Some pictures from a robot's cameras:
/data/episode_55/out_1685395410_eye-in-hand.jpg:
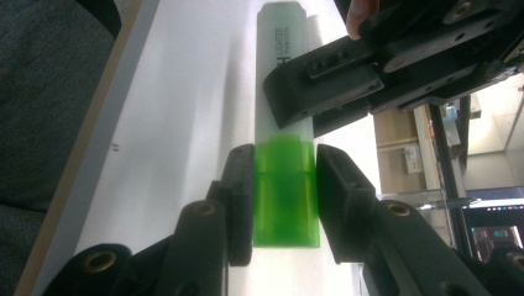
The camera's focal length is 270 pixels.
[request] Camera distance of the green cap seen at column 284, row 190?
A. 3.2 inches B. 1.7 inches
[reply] A. 3.2 inches
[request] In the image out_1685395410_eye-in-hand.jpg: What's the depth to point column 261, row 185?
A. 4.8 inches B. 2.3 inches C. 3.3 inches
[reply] C. 3.3 inches
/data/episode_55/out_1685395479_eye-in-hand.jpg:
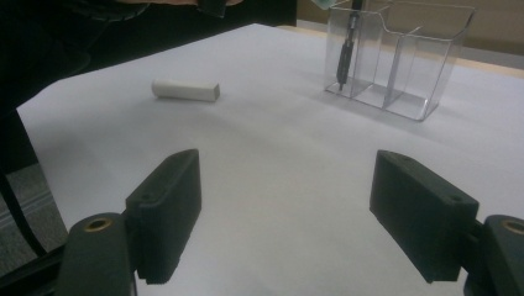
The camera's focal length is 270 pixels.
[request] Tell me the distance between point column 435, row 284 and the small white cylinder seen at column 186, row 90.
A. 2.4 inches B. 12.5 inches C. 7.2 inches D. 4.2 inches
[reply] B. 12.5 inches
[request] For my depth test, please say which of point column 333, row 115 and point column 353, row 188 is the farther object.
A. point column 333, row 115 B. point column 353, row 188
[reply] A. point column 333, row 115
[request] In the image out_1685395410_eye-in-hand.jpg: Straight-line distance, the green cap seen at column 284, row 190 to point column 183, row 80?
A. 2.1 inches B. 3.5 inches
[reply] B. 3.5 inches
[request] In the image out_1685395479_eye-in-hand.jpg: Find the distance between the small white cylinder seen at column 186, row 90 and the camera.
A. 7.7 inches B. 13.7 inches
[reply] B. 13.7 inches
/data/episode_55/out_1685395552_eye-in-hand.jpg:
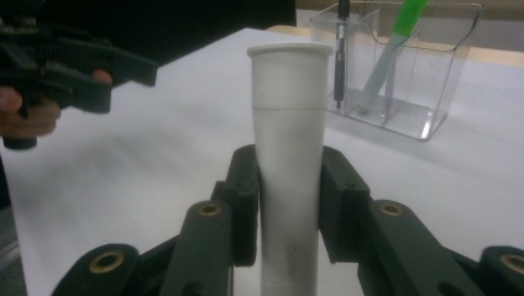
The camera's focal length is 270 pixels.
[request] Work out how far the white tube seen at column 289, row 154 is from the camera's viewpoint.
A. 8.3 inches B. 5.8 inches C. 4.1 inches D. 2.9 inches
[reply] D. 2.9 inches
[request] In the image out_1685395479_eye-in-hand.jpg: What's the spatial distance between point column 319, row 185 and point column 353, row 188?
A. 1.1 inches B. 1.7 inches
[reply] A. 1.1 inches
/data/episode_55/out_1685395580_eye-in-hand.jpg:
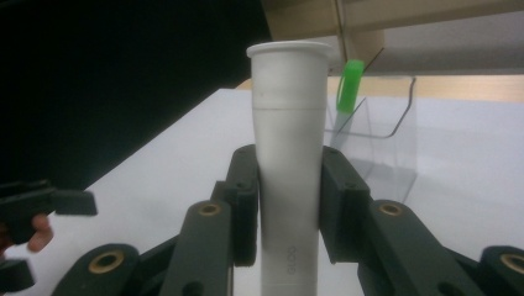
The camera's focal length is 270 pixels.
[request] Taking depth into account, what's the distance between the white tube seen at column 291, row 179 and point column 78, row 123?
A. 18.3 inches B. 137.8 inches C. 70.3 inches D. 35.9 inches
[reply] D. 35.9 inches
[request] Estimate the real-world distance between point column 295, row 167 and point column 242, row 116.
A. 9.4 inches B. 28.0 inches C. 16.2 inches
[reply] C. 16.2 inches
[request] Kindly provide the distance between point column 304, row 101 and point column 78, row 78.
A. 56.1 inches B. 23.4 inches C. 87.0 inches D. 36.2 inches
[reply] D. 36.2 inches
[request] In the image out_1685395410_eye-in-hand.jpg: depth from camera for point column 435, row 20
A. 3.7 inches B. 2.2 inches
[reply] A. 3.7 inches
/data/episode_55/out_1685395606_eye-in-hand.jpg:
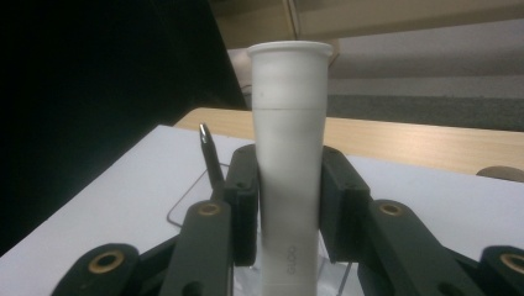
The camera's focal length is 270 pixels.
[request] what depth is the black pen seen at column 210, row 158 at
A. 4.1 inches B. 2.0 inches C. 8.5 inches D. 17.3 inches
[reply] C. 8.5 inches
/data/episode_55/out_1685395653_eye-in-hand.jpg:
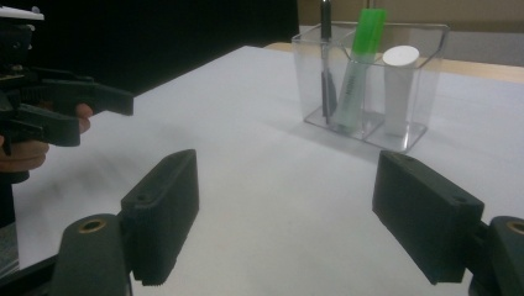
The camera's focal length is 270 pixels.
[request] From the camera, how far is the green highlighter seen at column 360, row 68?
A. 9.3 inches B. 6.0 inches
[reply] A. 9.3 inches
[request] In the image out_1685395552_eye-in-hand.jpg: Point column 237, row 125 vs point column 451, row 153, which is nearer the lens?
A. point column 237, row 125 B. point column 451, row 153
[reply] B. point column 451, row 153
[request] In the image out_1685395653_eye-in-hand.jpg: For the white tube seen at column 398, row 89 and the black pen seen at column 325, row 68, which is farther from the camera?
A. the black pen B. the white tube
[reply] A. the black pen
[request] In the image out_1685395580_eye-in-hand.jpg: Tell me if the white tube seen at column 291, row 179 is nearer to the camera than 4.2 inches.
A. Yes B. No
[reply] A. Yes
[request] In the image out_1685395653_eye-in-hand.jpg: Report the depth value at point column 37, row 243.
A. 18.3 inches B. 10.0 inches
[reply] B. 10.0 inches
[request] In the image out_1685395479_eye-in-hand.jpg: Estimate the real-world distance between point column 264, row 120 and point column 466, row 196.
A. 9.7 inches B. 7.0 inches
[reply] A. 9.7 inches
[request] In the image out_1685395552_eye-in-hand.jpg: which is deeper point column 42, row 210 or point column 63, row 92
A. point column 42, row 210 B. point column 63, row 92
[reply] A. point column 42, row 210
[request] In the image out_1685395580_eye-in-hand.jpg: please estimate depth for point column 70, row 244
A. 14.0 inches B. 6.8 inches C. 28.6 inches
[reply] A. 14.0 inches
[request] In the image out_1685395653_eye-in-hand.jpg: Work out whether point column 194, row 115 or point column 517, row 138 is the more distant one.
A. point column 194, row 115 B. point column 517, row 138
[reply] A. point column 194, row 115
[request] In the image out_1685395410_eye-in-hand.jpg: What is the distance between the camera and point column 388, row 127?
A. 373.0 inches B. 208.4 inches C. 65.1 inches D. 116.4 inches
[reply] C. 65.1 inches
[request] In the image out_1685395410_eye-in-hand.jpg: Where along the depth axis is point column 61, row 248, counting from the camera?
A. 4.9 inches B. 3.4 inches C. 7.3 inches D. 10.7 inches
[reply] B. 3.4 inches
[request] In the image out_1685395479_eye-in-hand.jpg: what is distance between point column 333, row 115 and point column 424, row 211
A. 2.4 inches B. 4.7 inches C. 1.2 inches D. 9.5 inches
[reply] D. 9.5 inches
